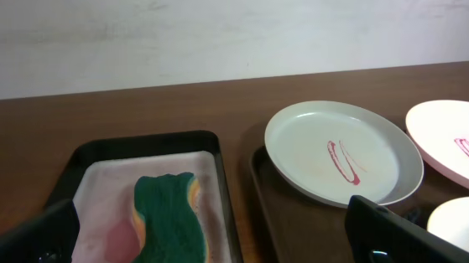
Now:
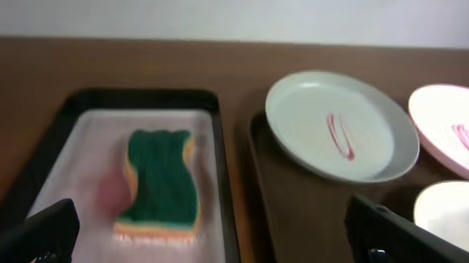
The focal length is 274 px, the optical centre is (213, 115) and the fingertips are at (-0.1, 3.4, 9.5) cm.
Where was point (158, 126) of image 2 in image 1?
[163, 170]
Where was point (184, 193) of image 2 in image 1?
[192, 236]
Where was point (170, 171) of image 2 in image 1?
[176, 216]
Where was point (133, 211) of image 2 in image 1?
[142, 261]
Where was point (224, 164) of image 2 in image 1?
[228, 203]
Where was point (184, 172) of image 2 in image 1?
[191, 215]
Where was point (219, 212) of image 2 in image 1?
[228, 253]
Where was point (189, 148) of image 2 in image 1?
[193, 190]
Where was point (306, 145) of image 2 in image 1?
[310, 175]
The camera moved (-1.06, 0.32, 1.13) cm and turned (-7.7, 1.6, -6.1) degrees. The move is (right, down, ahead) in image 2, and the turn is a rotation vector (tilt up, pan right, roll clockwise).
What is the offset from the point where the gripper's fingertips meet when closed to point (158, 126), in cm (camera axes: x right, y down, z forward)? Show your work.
In image 1: (163, 170)
Lens distortion: small
Without the rotation = (163, 170) rotated by (7.7, -1.6, 6.1) degrees = (152, 127)
Disparity in x = 152 - 158 = -6 px, too small to triangulate
Depth by eye ~ 34.7 cm
Right of the camera = (x - centre x) * depth / focal length = (158 - 213) * 34.7 / 274 = -7.0 cm
Down from the camera = (y - centre y) * depth / focal length = (126 - 115) * 34.7 / 274 = 1.4 cm
From the fingertips = (right, down, depth) - fingertips = (-7.0, 1.4, 34.7) - (-0.1, 3.4, 9.5) = (-6.9, -2.0, 25.2) cm
Between the fingers? no
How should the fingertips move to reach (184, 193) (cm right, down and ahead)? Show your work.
In image 1: (192, 236)
Lens distortion: small
Without the rotation = (192, 236) rotated by (7.7, -1.6, 6.1) degrees = (175, 191)
Disparity in x = 175 - 184 = -9 px, too small to triangulate
Depth by eye ~ 24.3 cm
Right of the camera = (x - centre x) * depth / focal length = (184 - 213) * 24.3 / 274 = -2.6 cm
Down from the camera = (y - centre y) * depth / focal length = (193 - 115) * 24.3 / 274 = 6.9 cm
From the fingertips = (right, down, depth) - fingertips = (-2.6, 6.9, 24.3) - (-0.1, 3.4, 9.5) = (-2.5, 3.5, 14.8) cm
Between the fingers? no
